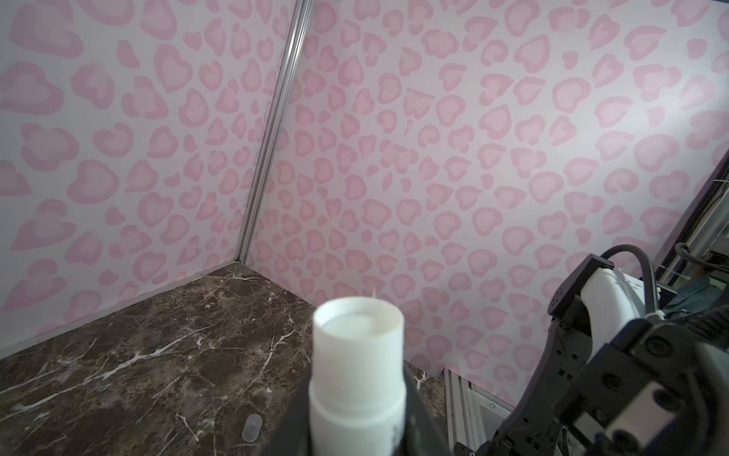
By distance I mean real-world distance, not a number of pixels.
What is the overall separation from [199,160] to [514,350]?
925 millimetres

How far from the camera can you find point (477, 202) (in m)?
0.665

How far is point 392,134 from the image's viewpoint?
2.294 ft

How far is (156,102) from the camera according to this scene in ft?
1.562

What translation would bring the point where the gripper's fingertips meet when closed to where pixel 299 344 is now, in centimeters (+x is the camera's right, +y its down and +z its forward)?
(-13.3, 21.1, 52.0)

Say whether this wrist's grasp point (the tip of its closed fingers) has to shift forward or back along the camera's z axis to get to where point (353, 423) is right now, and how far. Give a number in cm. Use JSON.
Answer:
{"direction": "back", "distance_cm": 3.7}

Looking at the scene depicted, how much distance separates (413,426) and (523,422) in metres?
0.462

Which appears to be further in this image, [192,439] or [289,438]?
[192,439]

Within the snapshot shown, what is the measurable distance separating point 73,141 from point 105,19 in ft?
0.580

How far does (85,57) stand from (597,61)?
94.5 cm

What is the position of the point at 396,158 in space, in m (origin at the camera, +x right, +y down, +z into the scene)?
(0.114, -0.178, 0.706)

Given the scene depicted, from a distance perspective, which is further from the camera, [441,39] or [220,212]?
[220,212]

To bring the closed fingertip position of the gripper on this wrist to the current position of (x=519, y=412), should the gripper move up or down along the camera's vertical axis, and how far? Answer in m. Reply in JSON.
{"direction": "down", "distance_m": 0.216}

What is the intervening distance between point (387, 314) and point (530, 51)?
766mm

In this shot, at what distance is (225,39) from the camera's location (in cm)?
55.2

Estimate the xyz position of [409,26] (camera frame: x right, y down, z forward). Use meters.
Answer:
(0.140, -0.477, 0.647)

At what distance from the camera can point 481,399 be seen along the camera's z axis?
0.684m

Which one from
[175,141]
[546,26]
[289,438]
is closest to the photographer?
[289,438]

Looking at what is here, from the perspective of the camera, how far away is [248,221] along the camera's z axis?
0.832 meters

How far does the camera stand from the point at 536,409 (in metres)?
0.384

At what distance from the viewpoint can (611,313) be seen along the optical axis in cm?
33.0

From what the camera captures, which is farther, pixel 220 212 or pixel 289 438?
pixel 220 212

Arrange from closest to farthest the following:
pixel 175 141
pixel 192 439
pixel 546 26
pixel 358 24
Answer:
pixel 192 439 < pixel 175 141 < pixel 546 26 < pixel 358 24

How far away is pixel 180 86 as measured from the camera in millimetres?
506

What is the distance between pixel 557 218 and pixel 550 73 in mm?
315

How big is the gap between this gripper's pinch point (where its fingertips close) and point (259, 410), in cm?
46.2

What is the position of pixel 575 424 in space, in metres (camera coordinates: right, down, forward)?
(0.109, 0.091, 0.125)
